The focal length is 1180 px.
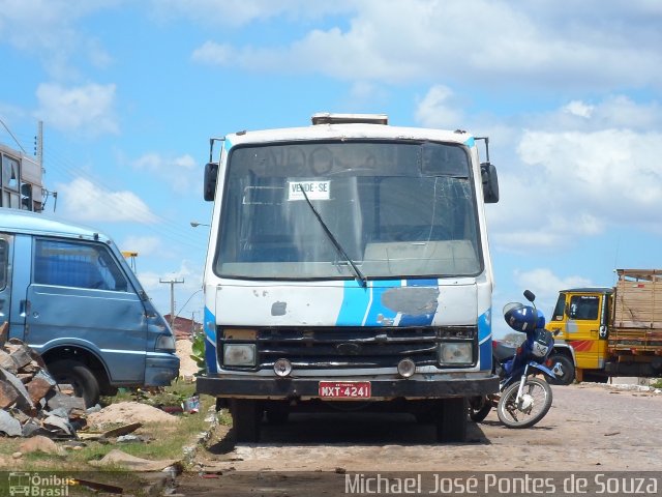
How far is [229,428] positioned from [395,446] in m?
3.16

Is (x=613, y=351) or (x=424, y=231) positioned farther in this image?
(x=613, y=351)

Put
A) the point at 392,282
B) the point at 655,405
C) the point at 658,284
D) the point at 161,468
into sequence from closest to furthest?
the point at 161,468
the point at 392,282
the point at 655,405
the point at 658,284

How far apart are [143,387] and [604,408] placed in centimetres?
758

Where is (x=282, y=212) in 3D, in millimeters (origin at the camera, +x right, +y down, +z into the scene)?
(-434, -322, 10648)

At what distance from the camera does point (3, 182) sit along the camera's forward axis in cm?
1850

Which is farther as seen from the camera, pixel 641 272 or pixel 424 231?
pixel 641 272

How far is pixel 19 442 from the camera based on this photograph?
9.59m

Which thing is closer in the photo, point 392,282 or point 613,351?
point 392,282

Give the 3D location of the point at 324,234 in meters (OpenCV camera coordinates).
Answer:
(-0.06, -0.12, 10.54)

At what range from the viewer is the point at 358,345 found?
10.0 m

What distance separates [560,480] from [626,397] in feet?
52.2

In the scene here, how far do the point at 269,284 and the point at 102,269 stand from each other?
438cm

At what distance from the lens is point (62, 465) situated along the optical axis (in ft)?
27.9

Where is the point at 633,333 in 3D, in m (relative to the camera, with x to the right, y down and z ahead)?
(7.52, 2.12, 29.34)

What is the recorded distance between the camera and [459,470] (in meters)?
9.02

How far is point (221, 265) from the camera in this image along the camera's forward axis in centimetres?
1048

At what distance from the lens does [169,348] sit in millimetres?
14359

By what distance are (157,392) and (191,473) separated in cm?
799

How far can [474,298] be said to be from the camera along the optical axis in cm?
1019

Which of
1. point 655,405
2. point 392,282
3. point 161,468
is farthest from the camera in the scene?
point 655,405

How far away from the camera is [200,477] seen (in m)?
8.77

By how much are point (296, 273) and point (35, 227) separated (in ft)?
15.5
